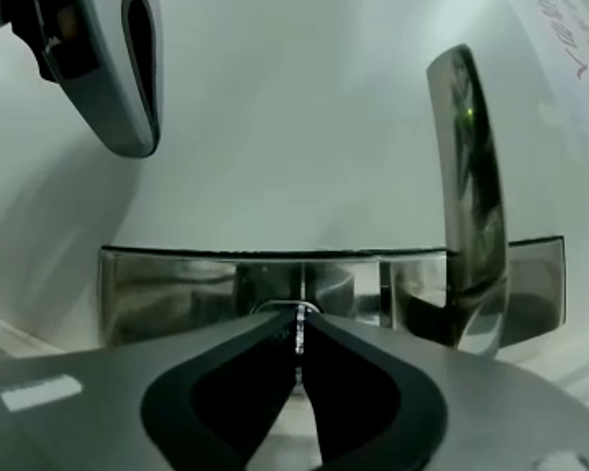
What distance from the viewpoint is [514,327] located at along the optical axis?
134 mm

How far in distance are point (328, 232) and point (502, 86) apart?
0.633ft

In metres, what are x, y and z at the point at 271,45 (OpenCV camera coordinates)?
(-0.020, -0.142, 0.152)

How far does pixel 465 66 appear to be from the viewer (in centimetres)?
7.3

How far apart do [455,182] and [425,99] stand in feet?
0.331

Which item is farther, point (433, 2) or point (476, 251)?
point (433, 2)

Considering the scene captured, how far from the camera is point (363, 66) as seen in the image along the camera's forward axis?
0.148 meters

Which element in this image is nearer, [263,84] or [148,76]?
[148,76]

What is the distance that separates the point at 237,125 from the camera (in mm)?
152

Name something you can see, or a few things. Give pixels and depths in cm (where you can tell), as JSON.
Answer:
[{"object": "steel plate", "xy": [178, 284], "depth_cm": 14.4}, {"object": "lever handle", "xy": [471, 194], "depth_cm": 7.9}, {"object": "key", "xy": [299, 330]}]

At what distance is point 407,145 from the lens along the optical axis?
145 mm

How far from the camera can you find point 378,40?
0.485 ft

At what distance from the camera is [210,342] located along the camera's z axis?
0.284ft

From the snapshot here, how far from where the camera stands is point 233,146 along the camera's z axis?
152mm

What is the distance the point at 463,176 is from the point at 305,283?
0.312ft

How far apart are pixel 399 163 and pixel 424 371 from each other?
0.399ft

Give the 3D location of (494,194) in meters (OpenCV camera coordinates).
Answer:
(0.072, -0.012, 0.073)
